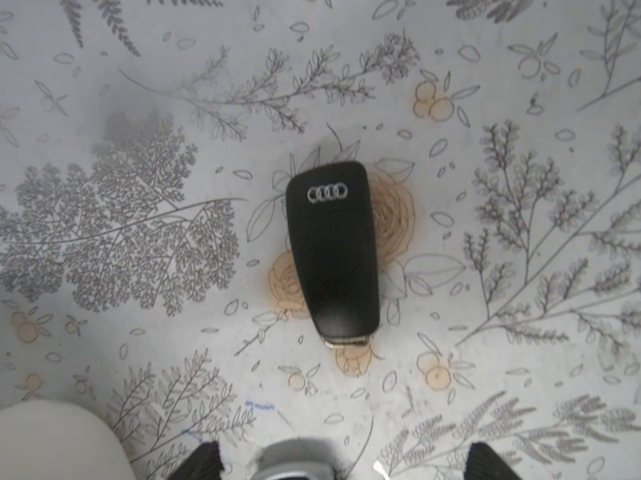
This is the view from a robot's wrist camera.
To grasp the Audi key located at column 331, row 253, the gripper must open about 3.3 cm.
